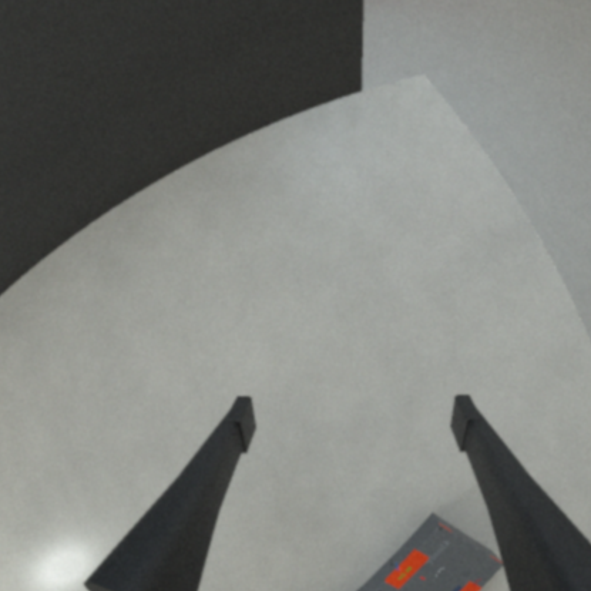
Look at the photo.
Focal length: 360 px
how much left or right till im lined up with the box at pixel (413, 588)
Report lengths in millimetres. -> right by 39 millimetres
How far should you strafe to line up with the spot at pixel (288, 258)? Report lengths in millimetres. -> left by 44 millimetres
How much higher or lower than the tool line is the box, as seen by the wrist camera? Report lengths in millimetres. -> down by 124 millimetres
How far laterally do the gripper fingers have to travel to be aligned with the spot at pixel (248, 245)? Report lengths in millimetres. -> left by 73 millimetres
Robot, how far forward along the gripper's pointing direction is the spot at pixel (288, 258) from your fingertips? Report lengths in millimetres. -> approximately 100 millimetres
For alignment with the spot at pixel (259, 39), is a left correction of the hand required? Reply YES or NO. -> YES
How far from the camera would you say the box is? Report lengths in millimetres. -> approximately 178 millimetres
In the approach direction, what's the distance between the fingertips and the spot at pixel (259, 39)? Report lengths in millimetres. -> approximately 234 millimetres
